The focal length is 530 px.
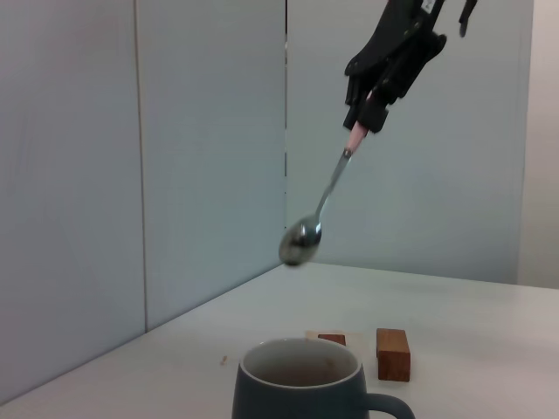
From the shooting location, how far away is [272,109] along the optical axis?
0.993m

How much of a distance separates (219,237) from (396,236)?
350 millimetres

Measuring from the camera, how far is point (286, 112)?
1048mm

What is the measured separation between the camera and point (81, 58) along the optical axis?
1.839 ft

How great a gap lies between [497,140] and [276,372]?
689mm

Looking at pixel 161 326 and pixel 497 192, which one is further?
pixel 497 192

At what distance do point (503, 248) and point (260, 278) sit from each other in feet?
1.377

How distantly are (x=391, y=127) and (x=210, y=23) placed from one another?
1.253 ft

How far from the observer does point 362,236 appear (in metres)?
1.017

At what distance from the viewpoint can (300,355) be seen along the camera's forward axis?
384mm

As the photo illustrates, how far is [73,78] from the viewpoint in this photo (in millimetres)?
552

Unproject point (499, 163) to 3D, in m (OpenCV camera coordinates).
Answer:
(0.381, -0.081, 0.908)

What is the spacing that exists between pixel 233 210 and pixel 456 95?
432 millimetres

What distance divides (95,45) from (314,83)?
525mm

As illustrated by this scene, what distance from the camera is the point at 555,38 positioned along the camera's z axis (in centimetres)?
143.9

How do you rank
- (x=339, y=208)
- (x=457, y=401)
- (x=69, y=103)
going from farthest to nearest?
(x=339, y=208) > (x=69, y=103) > (x=457, y=401)

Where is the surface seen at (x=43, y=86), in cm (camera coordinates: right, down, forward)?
(-22.2, -12.0, 51.7)

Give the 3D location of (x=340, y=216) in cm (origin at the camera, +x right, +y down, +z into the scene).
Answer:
(12.9, 0.8, 103.1)

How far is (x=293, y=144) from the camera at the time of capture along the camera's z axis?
1052 millimetres

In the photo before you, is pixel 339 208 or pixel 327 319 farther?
pixel 339 208

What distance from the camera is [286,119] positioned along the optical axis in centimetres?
105.0

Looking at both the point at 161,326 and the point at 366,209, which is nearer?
the point at 161,326

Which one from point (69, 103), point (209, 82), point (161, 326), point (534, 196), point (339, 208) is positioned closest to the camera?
point (69, 103)
